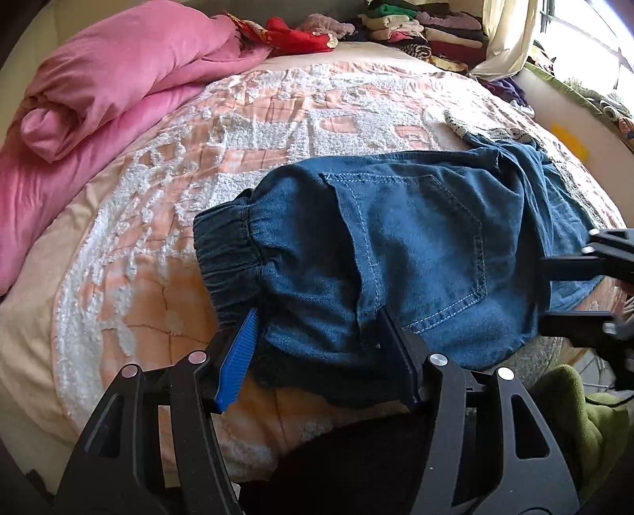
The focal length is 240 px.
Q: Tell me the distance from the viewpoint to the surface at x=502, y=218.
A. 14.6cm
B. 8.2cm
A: A
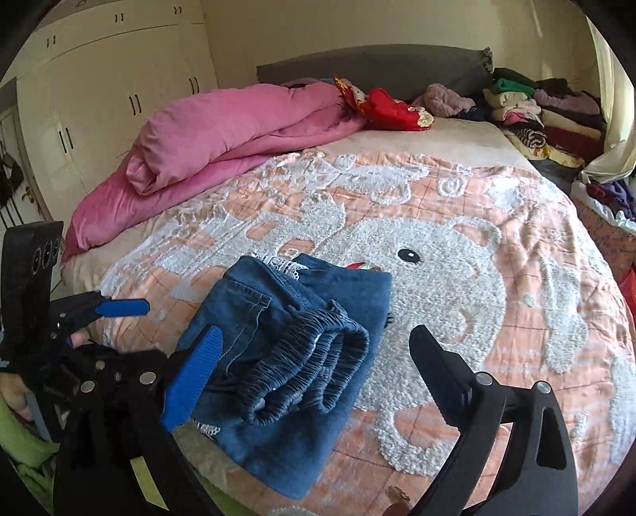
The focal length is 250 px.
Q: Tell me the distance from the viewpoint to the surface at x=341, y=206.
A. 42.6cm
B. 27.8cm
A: A
